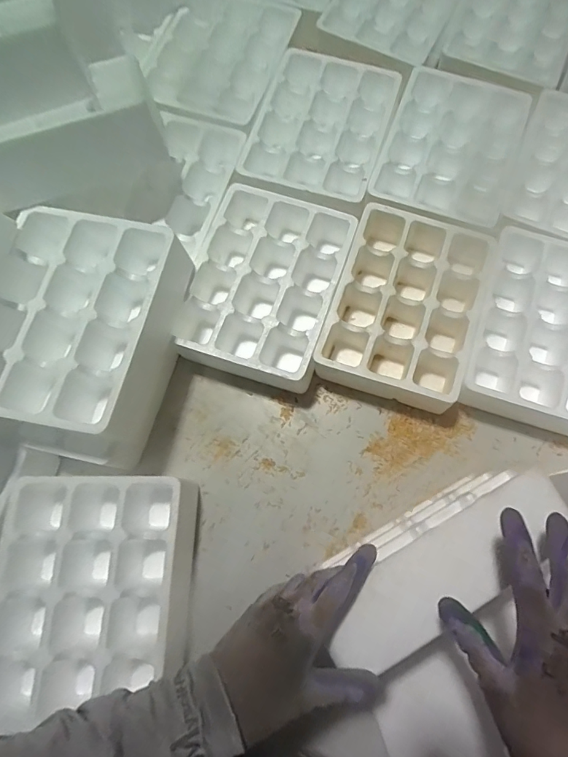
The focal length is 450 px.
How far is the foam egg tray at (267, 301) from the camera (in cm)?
59.8
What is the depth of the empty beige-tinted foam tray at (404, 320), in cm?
59.8
